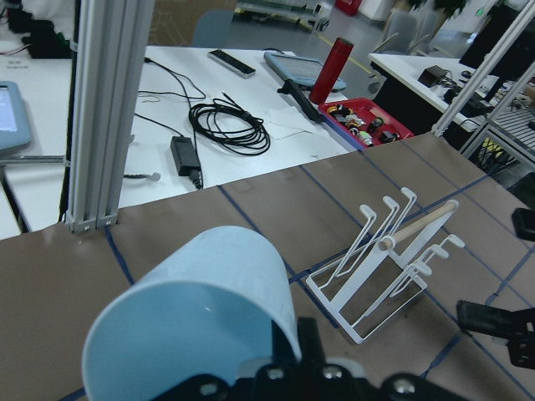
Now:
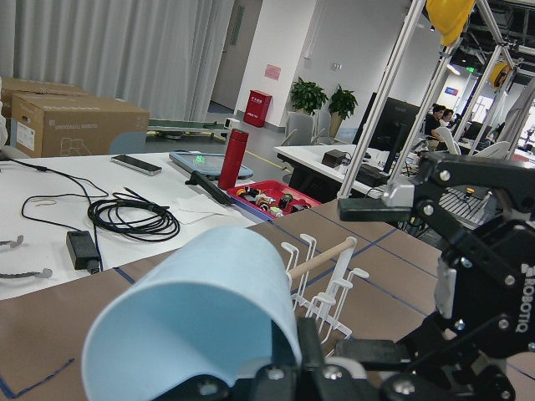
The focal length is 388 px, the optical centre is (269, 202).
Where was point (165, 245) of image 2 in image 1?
[257, 161]
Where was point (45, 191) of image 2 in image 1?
[150, 86]
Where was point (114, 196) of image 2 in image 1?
[212, 101]
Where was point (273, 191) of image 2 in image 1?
[365, 112]
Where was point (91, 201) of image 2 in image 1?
[191, 103]
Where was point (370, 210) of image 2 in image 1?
moved
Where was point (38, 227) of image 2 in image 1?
[145, 126]
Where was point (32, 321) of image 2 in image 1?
[153, 230]
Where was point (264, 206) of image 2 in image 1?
[354, 130]
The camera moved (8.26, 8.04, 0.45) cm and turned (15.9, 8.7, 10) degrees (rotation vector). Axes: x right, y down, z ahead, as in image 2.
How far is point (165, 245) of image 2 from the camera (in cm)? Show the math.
Same point in image 1: (257, 161)
Lens distortion: small
Corrected for the turn = (257, 161) rotated by (-15.9, -8.7, -10) degrees = (199, 277)
Parallax in x = 199 - 165 = 34 px
Pixels from centre = 199 - 269 = -70 px
Depth = (focal length * move right - pixels from centre * move ahead) / parallax = (388 * 8.26 - (-70) * 0.45) / 34 = (3204.88 - (-31.5)) / 34 = 3236.38 / 34 = 95.2 cm
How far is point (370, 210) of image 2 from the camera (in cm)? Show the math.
Same point in image 1: it moved, so can't triangulate
Depth: about 20.4 cm
